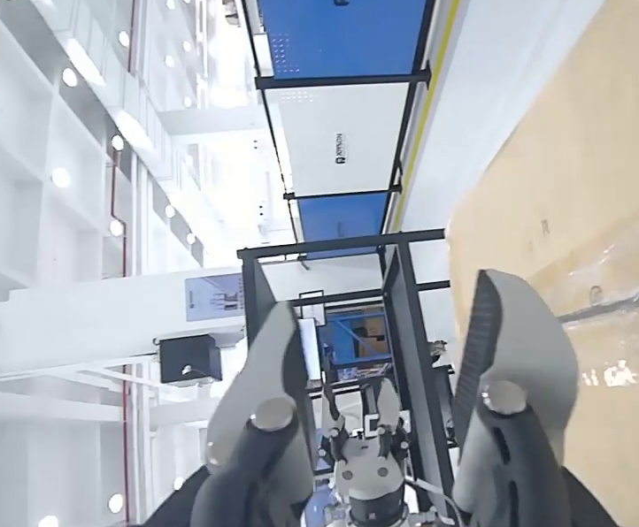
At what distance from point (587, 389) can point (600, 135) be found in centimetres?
12.4

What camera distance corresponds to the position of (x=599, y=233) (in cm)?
17.5

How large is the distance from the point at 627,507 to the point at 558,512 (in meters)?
0.17

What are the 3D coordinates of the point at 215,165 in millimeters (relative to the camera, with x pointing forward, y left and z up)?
(5852, 1342, 1203)

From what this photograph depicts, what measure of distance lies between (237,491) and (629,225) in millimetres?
170

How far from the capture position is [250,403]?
0.300ft

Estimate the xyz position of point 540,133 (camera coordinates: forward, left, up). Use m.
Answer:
(0.226, -0.122, 0.073)

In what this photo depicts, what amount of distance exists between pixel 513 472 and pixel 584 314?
0.16 m

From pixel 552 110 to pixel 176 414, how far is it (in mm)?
4857

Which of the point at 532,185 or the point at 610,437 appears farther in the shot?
the point at 532,185

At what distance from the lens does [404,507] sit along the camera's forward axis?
1.434 ft

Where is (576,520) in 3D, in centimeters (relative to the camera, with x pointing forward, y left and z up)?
(6.2, -4.2, -4.3)

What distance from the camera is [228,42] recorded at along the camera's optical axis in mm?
5976

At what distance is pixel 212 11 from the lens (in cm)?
603.7

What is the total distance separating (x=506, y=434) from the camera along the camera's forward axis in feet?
0.24

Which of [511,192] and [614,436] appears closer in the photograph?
[614,436]

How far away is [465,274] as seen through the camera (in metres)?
0.38

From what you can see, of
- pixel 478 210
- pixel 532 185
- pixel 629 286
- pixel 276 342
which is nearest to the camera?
pixel 276 342

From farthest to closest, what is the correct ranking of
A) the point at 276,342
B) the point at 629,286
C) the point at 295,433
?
the point at 629,286
the point at 276,342
the point at 295,433

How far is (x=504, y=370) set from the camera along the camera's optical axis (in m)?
0.09

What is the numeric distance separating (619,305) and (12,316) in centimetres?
377.2

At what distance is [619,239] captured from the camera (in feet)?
0.53
